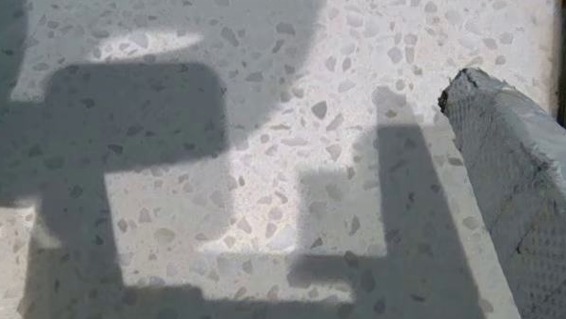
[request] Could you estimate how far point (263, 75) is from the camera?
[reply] 172mm
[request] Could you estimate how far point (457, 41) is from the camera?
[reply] 179mm
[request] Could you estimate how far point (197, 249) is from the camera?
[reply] 154mm
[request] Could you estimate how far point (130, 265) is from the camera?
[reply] 151mm
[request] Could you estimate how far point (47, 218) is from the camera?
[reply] 153mm
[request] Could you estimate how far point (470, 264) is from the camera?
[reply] 157mm
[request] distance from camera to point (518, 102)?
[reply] 124mm
